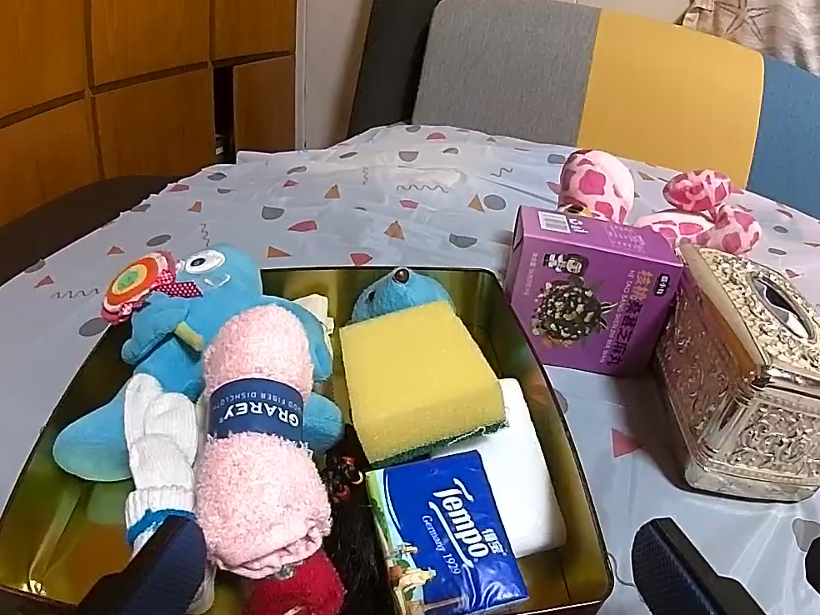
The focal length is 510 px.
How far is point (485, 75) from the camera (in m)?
0.98
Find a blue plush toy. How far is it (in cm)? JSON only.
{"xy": [190, 322], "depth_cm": 27.3}
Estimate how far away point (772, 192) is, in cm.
83.7
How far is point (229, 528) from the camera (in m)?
0.17
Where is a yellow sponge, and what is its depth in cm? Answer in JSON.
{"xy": [415, 372], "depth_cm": 24.8}
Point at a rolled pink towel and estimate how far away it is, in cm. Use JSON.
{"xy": [257, 438], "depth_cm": 18.7}
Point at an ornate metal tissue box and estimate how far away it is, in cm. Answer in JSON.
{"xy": [765, 380], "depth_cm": 23.1}
